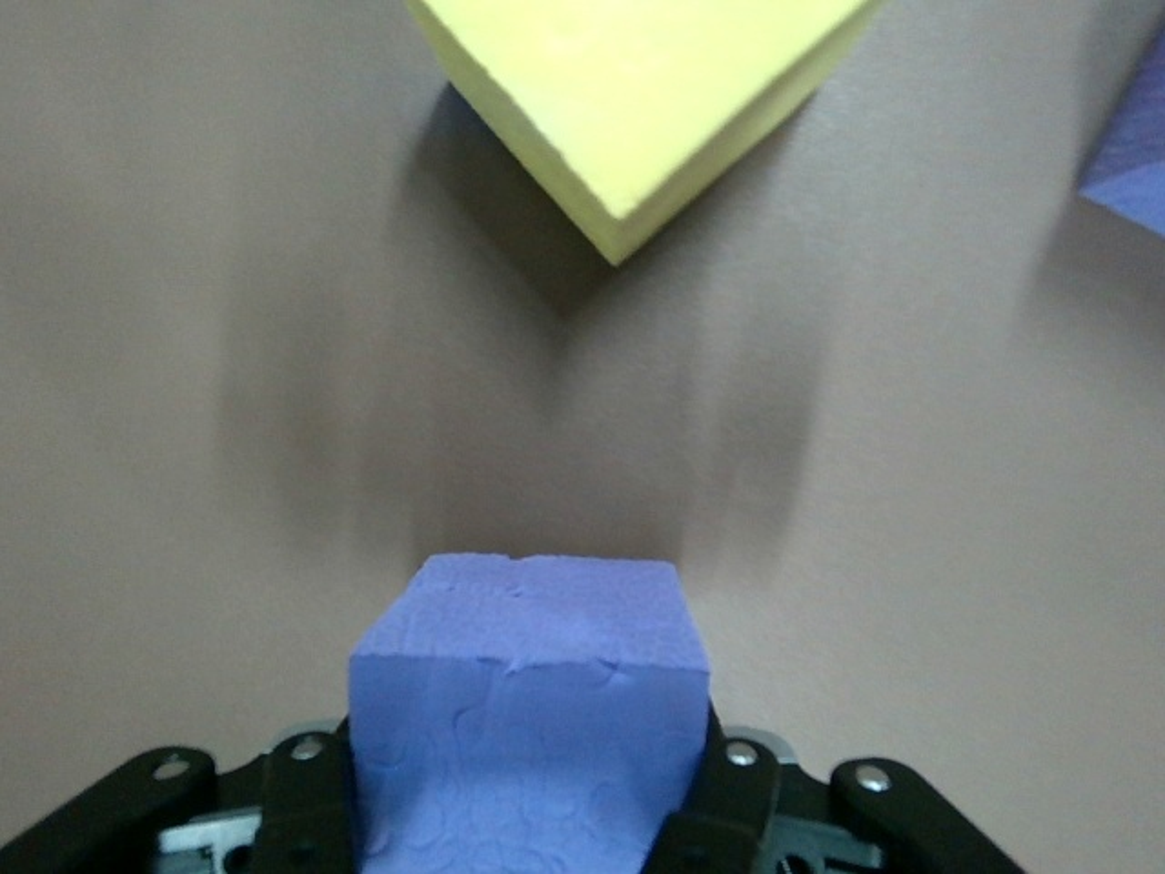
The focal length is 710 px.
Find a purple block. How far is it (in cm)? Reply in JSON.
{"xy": [528, 692], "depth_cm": 11.2}
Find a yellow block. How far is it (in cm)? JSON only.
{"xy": [625, 101], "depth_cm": 10.8}
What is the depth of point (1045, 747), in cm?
18.1
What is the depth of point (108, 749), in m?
0.186
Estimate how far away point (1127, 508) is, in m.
0.173
